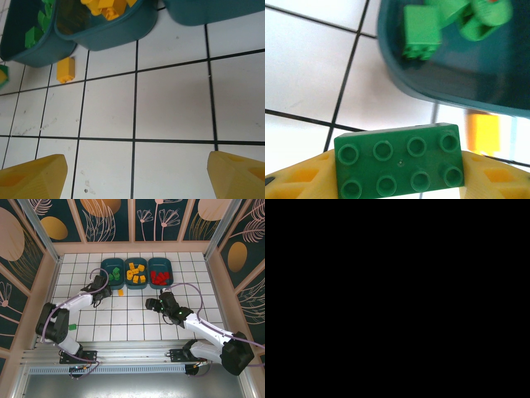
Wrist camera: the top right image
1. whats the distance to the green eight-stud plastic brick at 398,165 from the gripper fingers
Roughly 0.019 m
